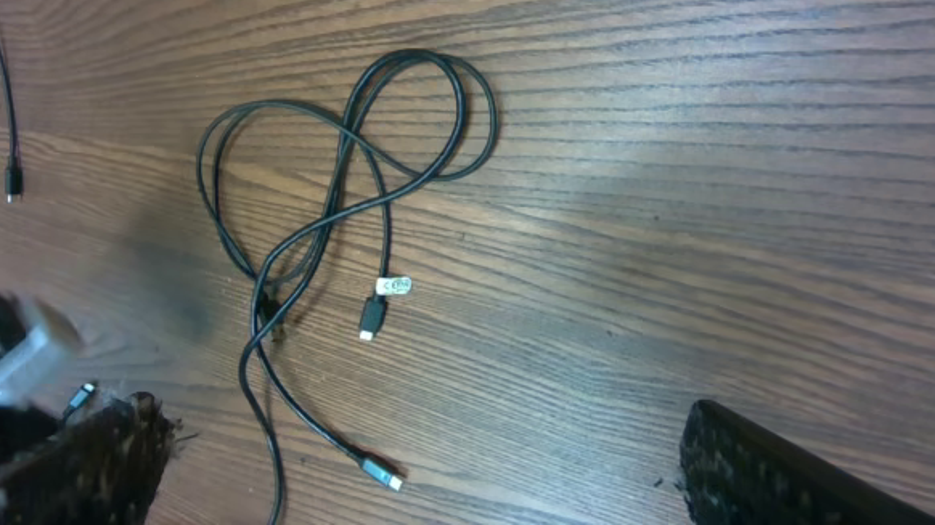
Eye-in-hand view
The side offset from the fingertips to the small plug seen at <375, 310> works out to 3.6 centimetres left.
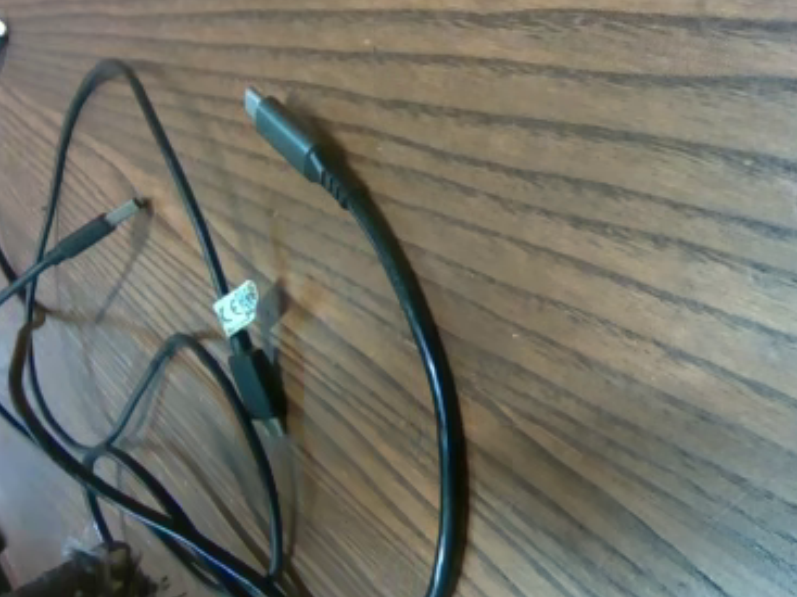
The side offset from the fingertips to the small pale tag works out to 7.8 centimetres left.
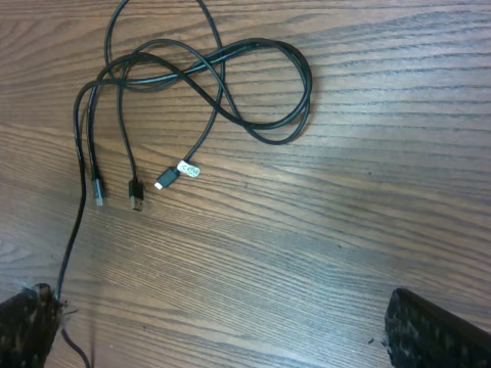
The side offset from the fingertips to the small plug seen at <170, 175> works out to 5.5 centimetres left.
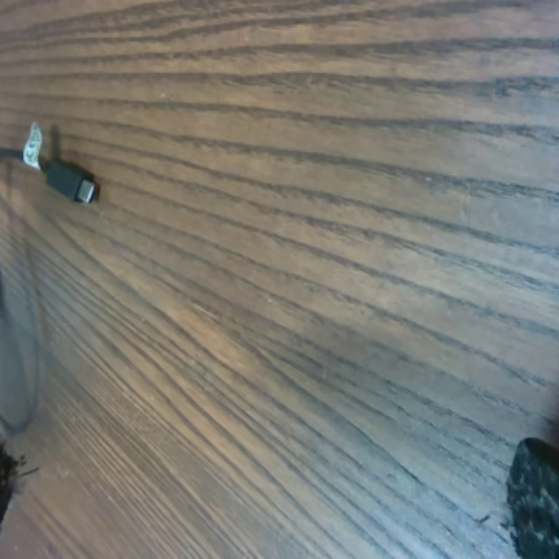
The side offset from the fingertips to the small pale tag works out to 11.0 centimetres left.
